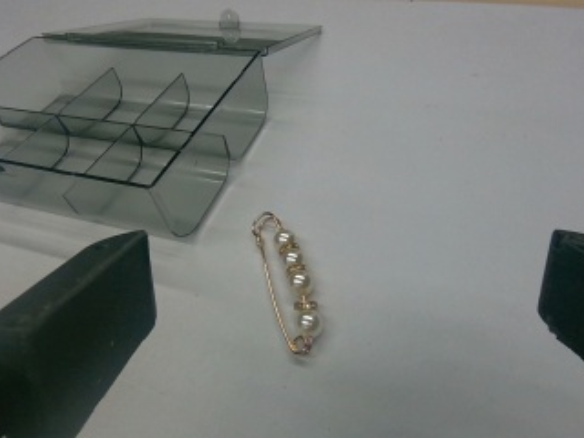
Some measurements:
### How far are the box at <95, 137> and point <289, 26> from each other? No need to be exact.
About 20 centimeters, straight-line.

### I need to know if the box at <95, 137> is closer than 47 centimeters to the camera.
Yes.

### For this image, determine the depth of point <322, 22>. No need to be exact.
36 centimeters from the camera.

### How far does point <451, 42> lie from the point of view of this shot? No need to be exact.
31 centimeters, roughly.

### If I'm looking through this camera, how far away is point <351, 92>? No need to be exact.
Approximately 28 centimeters.

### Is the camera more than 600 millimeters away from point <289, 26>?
No.

